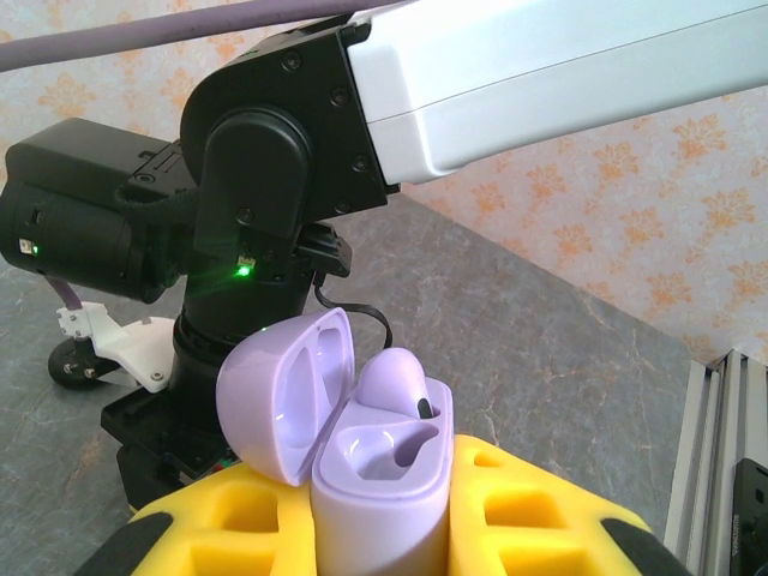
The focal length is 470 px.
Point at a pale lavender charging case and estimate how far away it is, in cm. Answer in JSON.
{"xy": [382, 485], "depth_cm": 6.3}
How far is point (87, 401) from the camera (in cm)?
34.6
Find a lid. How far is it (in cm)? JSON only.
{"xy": [279, 396], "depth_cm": 6.5}
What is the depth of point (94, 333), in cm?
26.6
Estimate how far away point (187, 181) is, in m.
0.190
